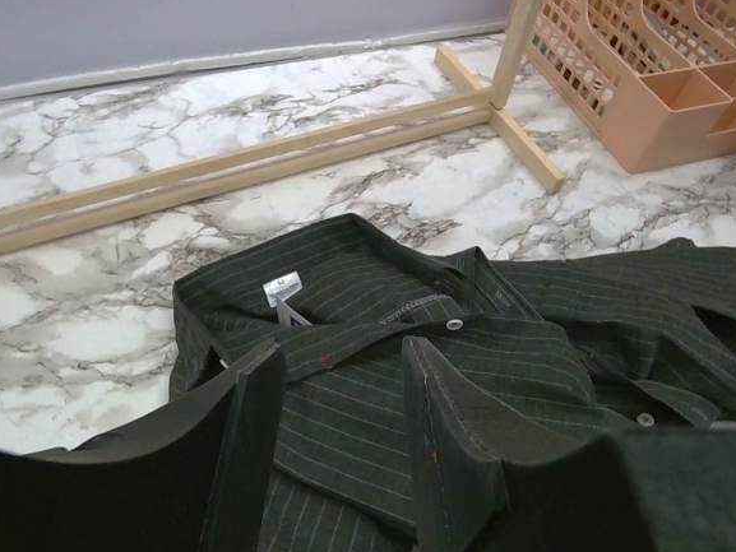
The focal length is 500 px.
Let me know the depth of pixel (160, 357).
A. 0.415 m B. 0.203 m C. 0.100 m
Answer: A
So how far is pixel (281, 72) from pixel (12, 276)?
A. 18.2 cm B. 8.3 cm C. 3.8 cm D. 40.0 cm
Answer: D
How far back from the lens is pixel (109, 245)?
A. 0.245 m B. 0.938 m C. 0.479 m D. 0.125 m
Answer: C
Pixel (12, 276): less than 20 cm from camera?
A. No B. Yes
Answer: A
